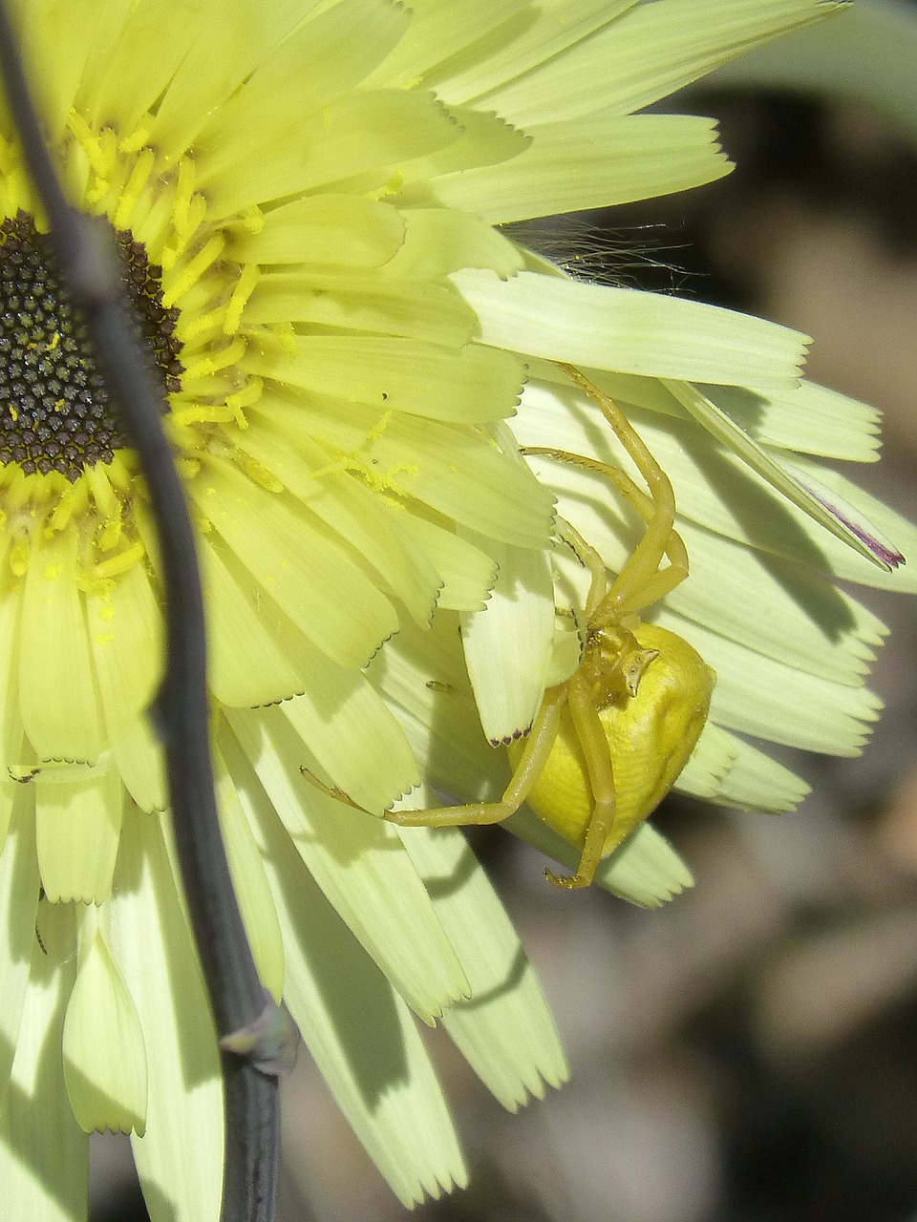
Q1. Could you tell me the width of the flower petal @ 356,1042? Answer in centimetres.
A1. 0.3 cm, roughly.

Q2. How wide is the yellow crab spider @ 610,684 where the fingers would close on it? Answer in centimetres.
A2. I'd say 1.3 cm.

